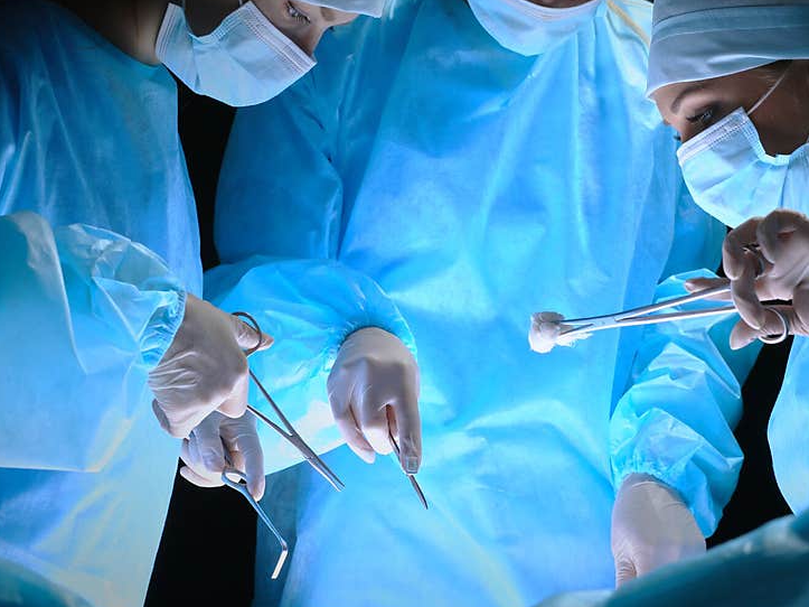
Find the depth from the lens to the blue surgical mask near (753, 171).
around 4.6 ft
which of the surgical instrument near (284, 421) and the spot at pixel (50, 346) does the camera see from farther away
the surgical instrument near (284, 421)
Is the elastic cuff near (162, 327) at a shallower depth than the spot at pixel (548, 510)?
yes
